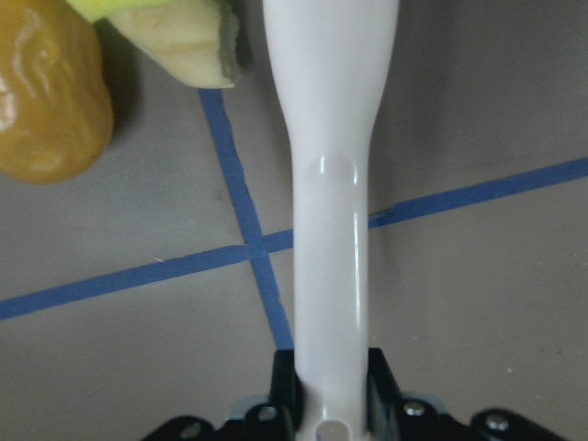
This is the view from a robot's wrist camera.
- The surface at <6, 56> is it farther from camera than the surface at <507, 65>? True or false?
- False
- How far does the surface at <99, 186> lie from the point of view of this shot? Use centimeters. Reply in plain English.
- Roughly 19.2 cm.
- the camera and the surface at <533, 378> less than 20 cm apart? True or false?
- False
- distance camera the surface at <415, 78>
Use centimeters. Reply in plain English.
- It's roughly 18.5 cm from the lens.
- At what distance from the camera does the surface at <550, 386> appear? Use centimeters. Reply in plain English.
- About 25.3 cm from the camera.
